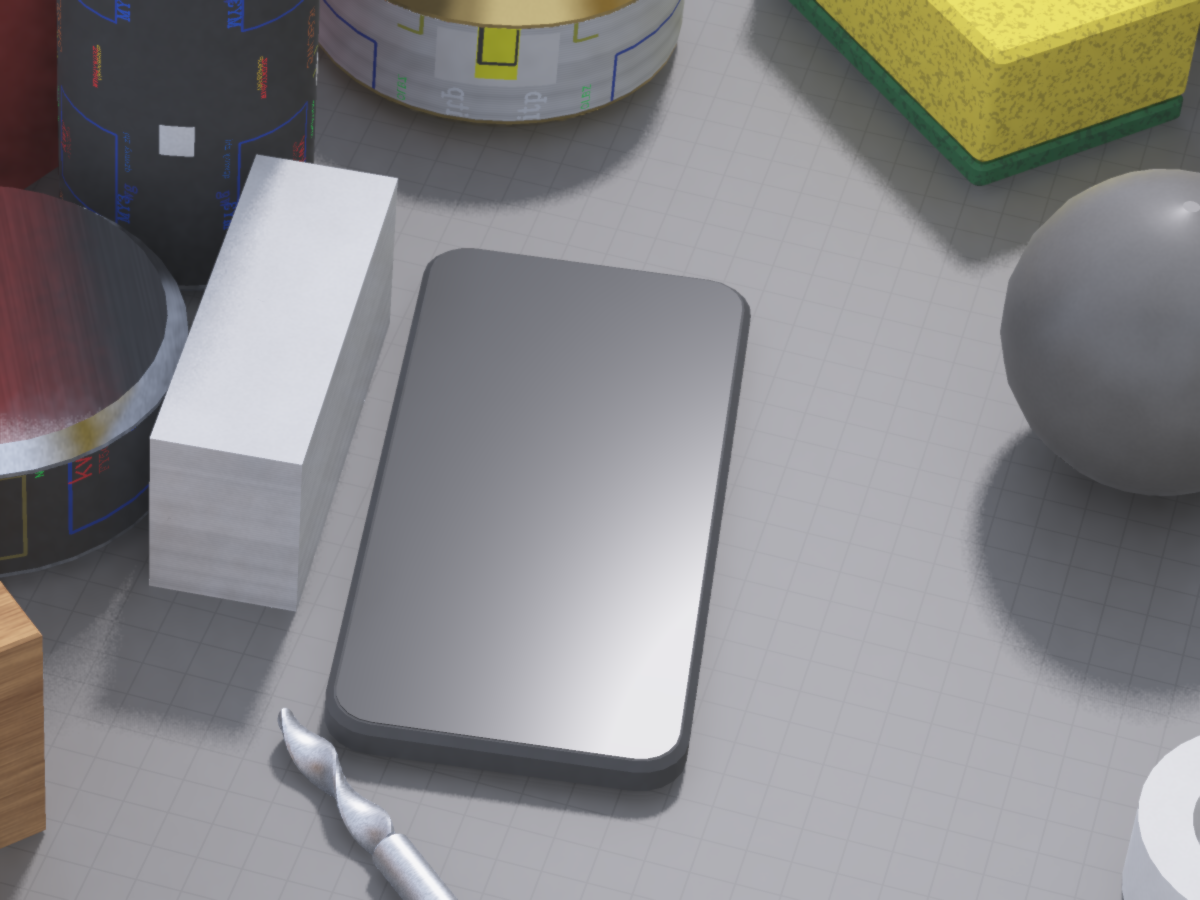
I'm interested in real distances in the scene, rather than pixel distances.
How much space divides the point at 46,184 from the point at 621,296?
128mm

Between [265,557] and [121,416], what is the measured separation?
0.126 ft

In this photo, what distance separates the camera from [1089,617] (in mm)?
852

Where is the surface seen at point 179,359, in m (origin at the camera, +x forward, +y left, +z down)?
(0.840, 0.081, -0.018)

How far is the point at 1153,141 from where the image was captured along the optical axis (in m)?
0.964

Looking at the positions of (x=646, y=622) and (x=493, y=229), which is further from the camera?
(x=493, y=229)

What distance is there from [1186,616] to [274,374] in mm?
186

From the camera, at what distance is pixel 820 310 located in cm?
91.4

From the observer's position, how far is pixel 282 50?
2.843 feet

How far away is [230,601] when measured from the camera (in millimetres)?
838

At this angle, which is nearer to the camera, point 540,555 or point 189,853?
point 189,853

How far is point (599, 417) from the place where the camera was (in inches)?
34.32

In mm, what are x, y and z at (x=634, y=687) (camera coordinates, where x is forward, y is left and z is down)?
(817, -7, 45)

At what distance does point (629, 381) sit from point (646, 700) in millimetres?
89

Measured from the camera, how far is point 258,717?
2.676 feet

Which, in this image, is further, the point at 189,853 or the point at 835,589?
the point at 835,589

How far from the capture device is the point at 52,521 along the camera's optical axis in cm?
82.7
